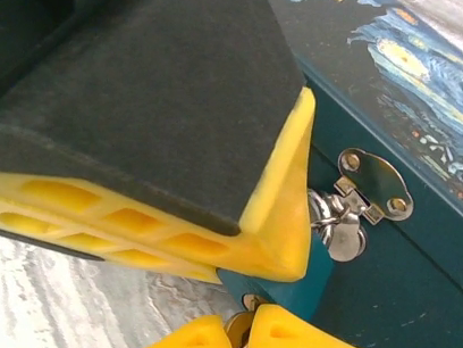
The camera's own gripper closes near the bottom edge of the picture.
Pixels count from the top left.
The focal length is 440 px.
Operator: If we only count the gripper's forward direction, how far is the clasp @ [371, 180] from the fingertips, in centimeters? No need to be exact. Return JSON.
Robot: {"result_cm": 3}
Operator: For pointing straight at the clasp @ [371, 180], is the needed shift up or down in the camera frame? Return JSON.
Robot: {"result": "up"}
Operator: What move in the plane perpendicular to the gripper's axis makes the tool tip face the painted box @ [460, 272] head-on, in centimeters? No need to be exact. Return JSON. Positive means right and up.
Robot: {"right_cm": 5, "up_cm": 0}
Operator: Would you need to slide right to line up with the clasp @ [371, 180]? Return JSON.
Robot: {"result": true}
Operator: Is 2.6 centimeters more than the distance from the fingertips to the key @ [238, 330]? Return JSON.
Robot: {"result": true}
